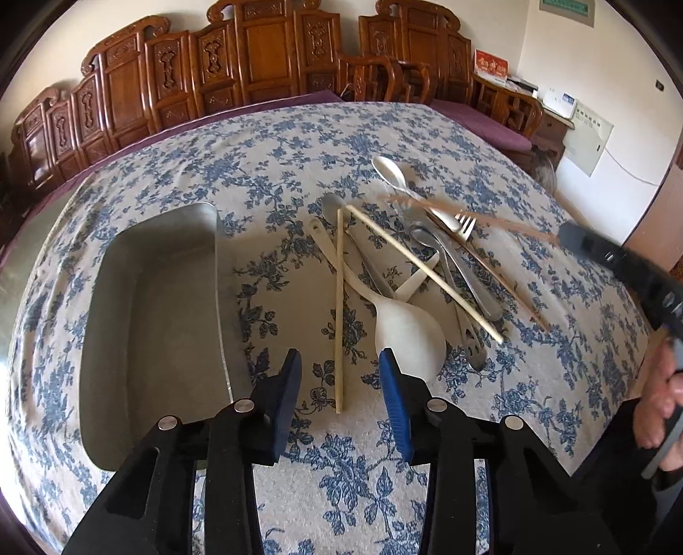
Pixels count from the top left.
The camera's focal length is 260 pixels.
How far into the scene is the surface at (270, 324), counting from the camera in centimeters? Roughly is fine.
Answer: The camera is 20 cm from the surface at (270, 324).
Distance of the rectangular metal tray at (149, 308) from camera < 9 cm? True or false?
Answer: False.
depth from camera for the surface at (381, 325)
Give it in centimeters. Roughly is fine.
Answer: Looks like 18 cm.
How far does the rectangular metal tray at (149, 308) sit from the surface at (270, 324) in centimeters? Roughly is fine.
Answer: Straight line: 12 cm.
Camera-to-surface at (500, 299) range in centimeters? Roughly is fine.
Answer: Around 22 cm.
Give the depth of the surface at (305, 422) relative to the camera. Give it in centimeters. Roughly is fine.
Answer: Looks like 16 cm.
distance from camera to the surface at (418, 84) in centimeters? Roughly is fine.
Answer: I'd say 68 cm.
